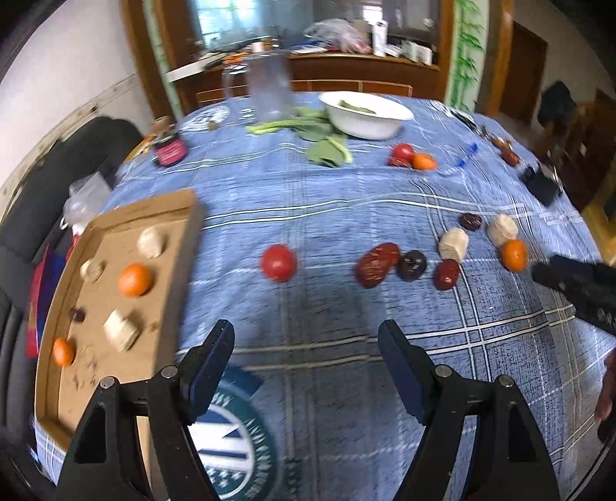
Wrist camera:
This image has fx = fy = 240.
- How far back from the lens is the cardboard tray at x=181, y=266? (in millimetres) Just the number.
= 191
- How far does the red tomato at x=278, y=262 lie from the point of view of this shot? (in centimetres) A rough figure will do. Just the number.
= 19
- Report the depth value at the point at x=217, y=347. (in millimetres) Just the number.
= 88
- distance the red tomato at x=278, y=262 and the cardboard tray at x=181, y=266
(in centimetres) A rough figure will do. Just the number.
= 9
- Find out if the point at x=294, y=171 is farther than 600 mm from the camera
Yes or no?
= No.
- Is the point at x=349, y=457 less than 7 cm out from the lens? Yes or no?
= No.
